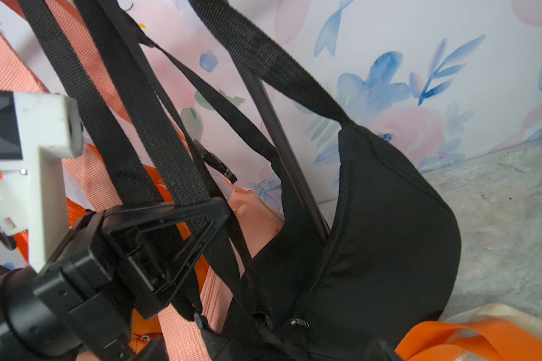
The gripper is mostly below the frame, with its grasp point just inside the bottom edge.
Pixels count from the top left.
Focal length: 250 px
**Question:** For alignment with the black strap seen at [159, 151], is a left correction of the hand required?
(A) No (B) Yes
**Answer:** (B) Yes

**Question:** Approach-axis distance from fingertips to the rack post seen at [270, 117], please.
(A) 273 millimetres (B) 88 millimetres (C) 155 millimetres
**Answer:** (C) 155 millimetres

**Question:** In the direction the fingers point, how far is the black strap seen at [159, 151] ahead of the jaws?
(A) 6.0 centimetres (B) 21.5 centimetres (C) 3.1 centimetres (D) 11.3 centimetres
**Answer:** (D) 11.3 centimetres

